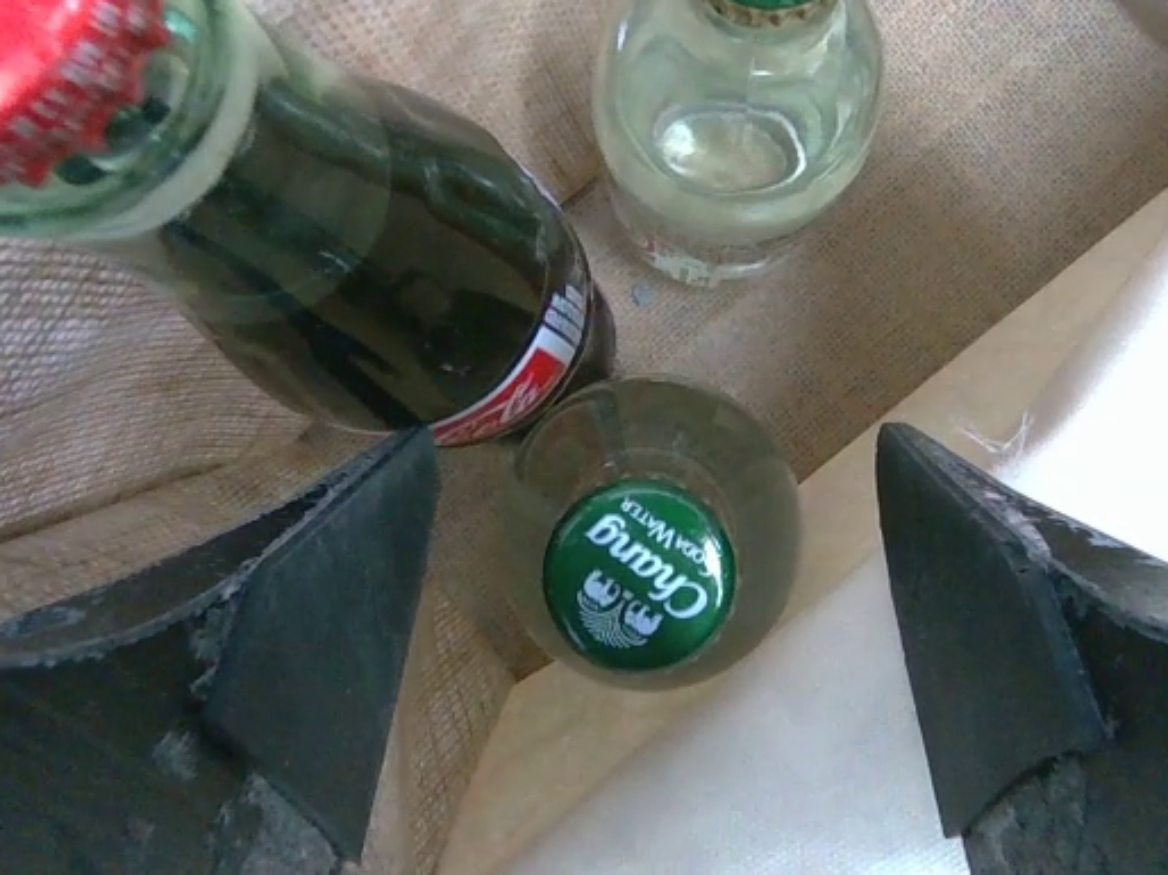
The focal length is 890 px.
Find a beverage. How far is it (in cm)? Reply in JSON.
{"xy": [735, 92], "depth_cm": 16.0}
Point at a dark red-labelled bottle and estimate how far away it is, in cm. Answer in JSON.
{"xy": [341, 228], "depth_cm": 9.4}
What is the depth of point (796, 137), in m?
0.176
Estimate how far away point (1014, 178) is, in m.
0.295
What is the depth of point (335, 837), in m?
0.101
